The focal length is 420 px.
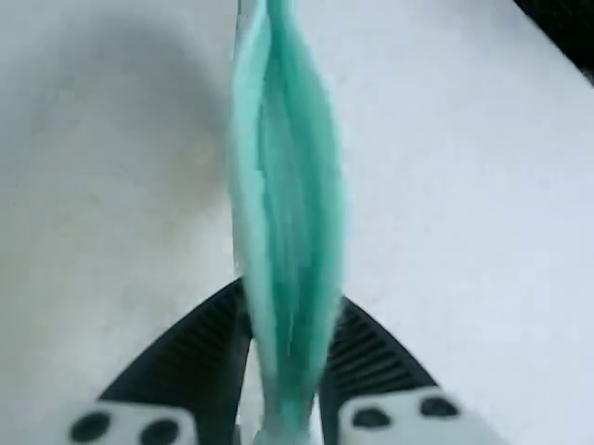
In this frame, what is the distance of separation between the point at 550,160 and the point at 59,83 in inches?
12.49

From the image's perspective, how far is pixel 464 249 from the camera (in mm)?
284

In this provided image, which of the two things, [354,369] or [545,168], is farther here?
[545,168]

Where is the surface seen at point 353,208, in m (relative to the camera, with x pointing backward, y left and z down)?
(-0.268, -0.030, -0.009)

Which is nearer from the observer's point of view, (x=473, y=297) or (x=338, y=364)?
(x=338, y=364)

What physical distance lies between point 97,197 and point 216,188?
2.60 inches

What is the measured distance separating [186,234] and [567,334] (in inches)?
10.78

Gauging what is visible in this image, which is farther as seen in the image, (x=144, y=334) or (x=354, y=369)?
(x=144, y=334)

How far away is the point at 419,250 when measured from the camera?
278 millimetres

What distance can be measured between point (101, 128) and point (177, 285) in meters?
0.099

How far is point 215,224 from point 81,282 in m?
0.081

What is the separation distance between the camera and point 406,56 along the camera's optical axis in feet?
0.897

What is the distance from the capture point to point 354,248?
0.269m

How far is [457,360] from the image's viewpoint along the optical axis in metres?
0.284

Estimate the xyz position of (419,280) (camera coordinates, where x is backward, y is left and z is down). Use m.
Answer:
(-0.278, -0.076, 0.038)

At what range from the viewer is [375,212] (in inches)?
10.67

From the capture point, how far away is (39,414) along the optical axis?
23.4 cm

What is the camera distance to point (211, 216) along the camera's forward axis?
0.250m

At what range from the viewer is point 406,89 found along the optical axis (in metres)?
0.274

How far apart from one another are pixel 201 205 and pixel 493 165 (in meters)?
0.196

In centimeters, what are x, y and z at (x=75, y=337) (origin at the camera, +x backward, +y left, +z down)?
(-23.7, 13.0, 6.5)
